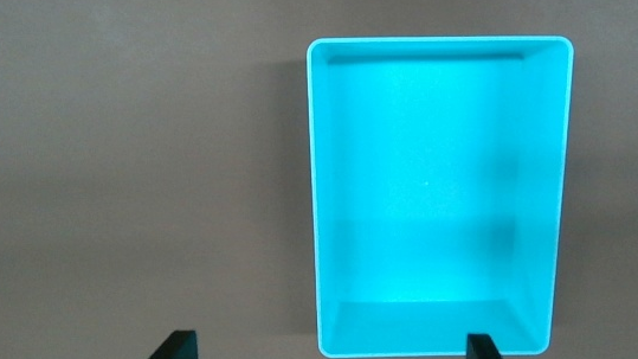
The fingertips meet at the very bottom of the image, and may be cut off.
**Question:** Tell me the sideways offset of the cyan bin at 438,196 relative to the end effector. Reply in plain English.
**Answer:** The side-to-side move that centers the gripper on the cyan bin at 438,196 is 3.7in to the right.

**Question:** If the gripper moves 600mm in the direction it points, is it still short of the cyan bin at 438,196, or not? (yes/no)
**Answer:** No

